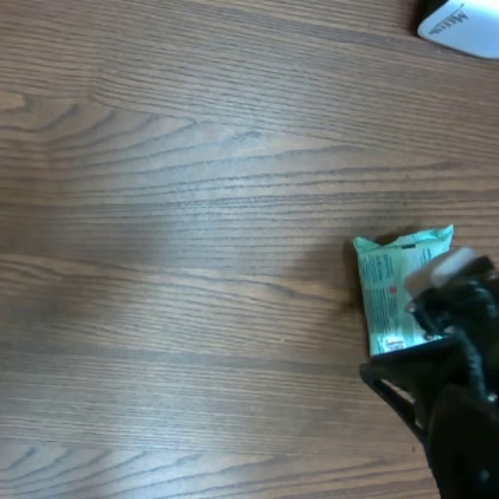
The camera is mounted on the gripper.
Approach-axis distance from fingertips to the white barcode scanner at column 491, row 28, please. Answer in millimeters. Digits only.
310
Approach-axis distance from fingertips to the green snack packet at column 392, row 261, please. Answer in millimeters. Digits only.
265
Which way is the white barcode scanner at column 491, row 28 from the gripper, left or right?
right
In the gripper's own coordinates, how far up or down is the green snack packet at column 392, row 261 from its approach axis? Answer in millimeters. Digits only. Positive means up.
-102
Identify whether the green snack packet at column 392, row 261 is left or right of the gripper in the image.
right
